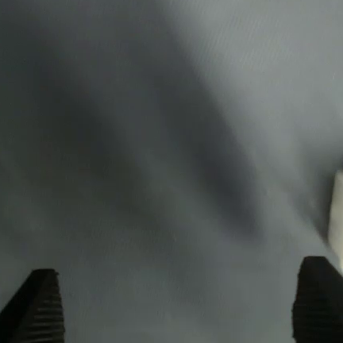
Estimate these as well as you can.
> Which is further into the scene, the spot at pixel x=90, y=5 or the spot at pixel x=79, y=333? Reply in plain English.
The farther one is the spot at pixel x=79, y=333.
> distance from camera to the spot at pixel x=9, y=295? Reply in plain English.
Roughly 14.7 centimetres from the viewpoint.
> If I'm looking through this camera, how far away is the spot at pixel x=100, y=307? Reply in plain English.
I'd estimate 15.1 centimetres.
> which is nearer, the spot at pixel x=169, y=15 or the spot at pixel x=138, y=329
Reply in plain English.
The spot at pixel x=169, y=15.
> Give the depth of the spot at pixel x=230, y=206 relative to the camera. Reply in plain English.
Depth: 14.0 centimetres.
